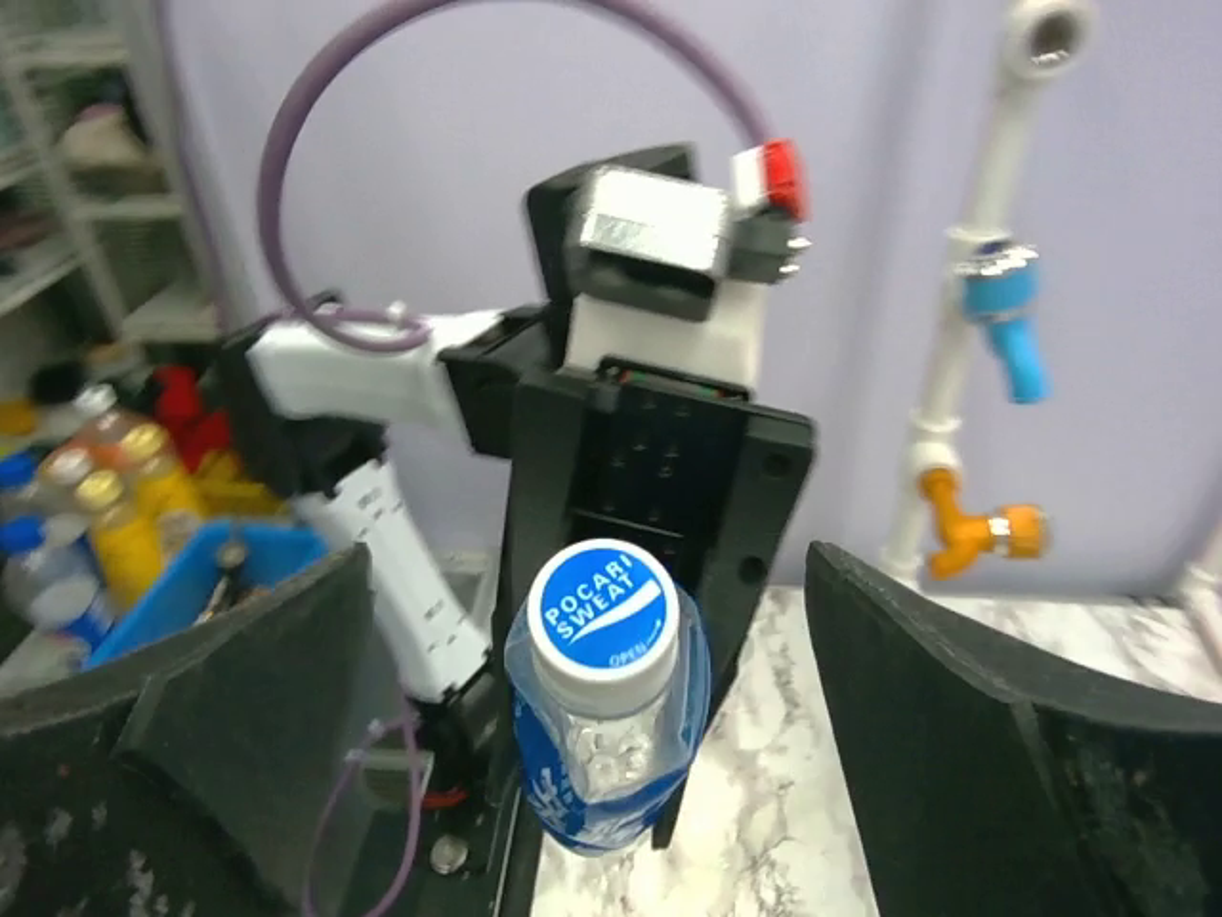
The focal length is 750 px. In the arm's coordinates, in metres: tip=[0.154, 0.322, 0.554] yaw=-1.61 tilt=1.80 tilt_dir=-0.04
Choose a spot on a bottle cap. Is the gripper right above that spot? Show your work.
Bottle cap: pixel (604, 608)
Where the gripper would land: (587, 562)
Gap right in the image ≈ 0.003 m
Gap up in the image ≈ -0.011 m
Image right, in the arm's axes = (cos(yaw), sin(yaw)) = (cos(-1.61), sin(-1.61)) = (-0.039, -0.999)
Image up, in the arm's axes = (-sin(yaw), cos(yaw)) = (0.999, -0.039)
Move = gap right × image right + gap up × image up = 0.003 × (-0.039, -0.999) + (-0.011) × (0.999, -0.039) = (-0.011, -0.003) m
Goal = tip + move = (0.154, 0.322) + (-0.011, -0.003) = (0.143, 0.319) m
Length of the move = √((-0.011)² + (-0.003)²) = 0.011 m
Lined up (within 0.02 m)? 0.011 < 0.02, so yes
